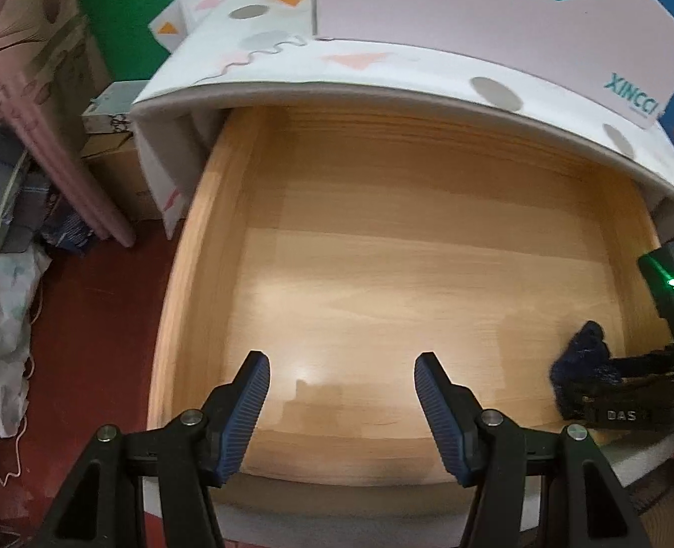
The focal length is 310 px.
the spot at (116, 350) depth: 50.3cm
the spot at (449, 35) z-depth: 13.2cm
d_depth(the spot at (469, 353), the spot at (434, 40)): 7.9cm
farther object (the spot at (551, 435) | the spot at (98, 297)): the spot at (98, 297)
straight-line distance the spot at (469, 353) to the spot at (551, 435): 15.7cm
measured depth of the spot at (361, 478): 12.0cm
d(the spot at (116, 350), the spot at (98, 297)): 14.1cm
